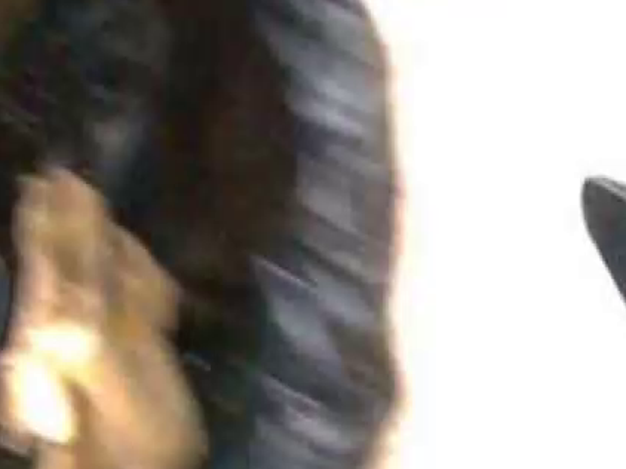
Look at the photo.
Query: Determine whether the surface at (476, 144) is positioned at a distance of less than 0.9 metres from the camera.
Result: Yes.
Query: Estimate the true distance between the surface at (476, 144) and the surface at (439, 20).
Result: 0.176 metres.
Query: please estimate depth for the surface at (439, 20)
Result: 0.804 metres.
Query: Depth of the surface at (447, 42) from the viewer?
Result: 0.776 metres.
Query: How much distance separates the camera from the surface at (463, 397)?
Result: 0.504 metres.
Query: If I'm looking through this camera, how far away is the surface at (518, 307)?
Result: 0.544 metres.
Query: Next, the distance between the surface at (424, 187) and the surface at (570, 316).
Result: 0.159 metres.
